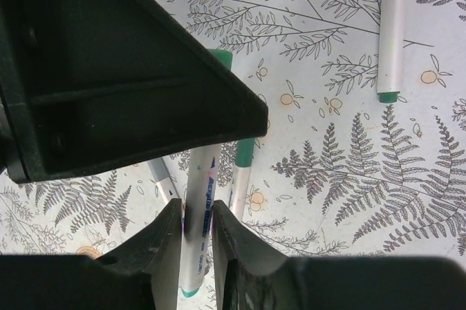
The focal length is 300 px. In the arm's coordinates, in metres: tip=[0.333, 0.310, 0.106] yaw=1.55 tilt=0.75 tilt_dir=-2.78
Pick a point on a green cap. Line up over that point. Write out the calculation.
Green cap: pixel (388, 97)
Spot straight below the gripper: (197, 205)
Offset right in the image ≈ 0.099 m
Offset up in the image ≈ 0.056 m
Image right, in the arm's axes = (cos(yaw), sin(yaw)) = (cos(1.55), sin(1.55)) = (0.021, 1.000)
Image up, in the arm's axes = (-sin(yaw), cos(yaw)) = (-1.000, 0.021)
Move = offset right · image right + offset up · image up = 0.099 · (0.021, 1.000) + 0.056 · (-1.000, 0.021) = (-0.054, 0.100) m
New position = tip + move = (0.333, 0.310) + (-0.054, 0.100) = (0.279, 0.410) m
Distance to move = √((-0.054)² + 0.100²) = 0.114 m
Lined up before moving (within 0.02 m)? 0.114 ≥ 0.02, so no
